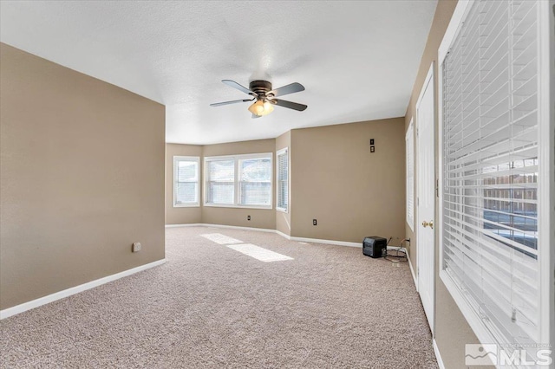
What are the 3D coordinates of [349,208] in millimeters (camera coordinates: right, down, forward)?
(1431, 477, 5297)

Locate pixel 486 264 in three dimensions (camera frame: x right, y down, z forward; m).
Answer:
(0.82, 0.32, 1.04)

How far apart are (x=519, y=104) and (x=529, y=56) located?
194 millimetres

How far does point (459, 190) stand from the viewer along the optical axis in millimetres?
1496

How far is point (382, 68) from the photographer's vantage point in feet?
9.46

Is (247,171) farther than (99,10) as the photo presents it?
Yes

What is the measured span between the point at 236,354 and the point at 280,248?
3.27 m

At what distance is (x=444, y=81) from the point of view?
65.7 inches

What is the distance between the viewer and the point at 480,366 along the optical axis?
1.07 metres

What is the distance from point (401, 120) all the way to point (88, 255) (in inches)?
206

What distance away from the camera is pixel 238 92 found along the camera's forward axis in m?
3.54

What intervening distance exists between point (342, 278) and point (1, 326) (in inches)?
134

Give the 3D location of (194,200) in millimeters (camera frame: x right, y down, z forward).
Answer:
(-2474, 479, 7910)

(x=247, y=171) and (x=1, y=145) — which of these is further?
(x=247, y=171)

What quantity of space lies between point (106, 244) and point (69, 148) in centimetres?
123

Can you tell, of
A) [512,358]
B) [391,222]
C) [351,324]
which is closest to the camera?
[512,358]

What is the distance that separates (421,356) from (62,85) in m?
4.17

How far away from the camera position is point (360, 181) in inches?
204

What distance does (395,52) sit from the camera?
8.32 feet

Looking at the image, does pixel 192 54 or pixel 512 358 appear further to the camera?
pixel 192 54

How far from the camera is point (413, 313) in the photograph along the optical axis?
2473mm

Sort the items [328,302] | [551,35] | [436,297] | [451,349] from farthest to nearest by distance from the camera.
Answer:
[328,302]
[436,297]
[451,349]
[551,35]

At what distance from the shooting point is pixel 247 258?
14.5 feet
